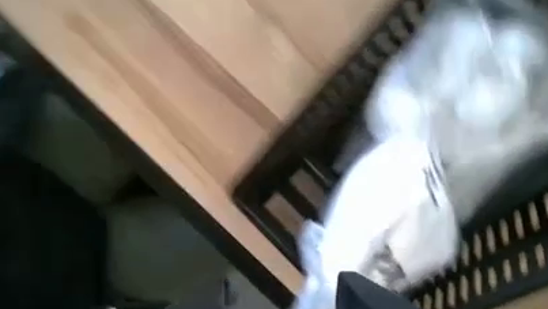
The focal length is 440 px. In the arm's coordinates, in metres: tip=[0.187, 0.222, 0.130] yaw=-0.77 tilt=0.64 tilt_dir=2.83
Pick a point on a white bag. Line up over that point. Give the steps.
White bag: pixel (441, 144)
Spot straight below the gripper: (380, 171)
Error right in the picture ≈ 0.016 m
Error up in the picture ≈ 0.010 m
Picture right, in the arm's axes = (cos(yaw), sin(yaw)) = (cos(-0.77), sin(-0.77)) = (0.718, -0.696)
Picture up, in the arm's axes = (-sin(yaw), cos(yaw)) = (0.696, 0.718)
Move = error right × picture right + error up × picture up = 0.016 × (0.718, -0.696) + 0.010 × (0.696, 0.718) = (0.018, -0.004) m
Goal = tip + move = (0.187, 0.222) + (0.018, -0.004) = (0.205, 0.218) m
Length of the move = √(0.018² + (-0.004)²) = 0.018 m
Lined up already (within 0.02 m)? 0.018 < 0.02, so yes
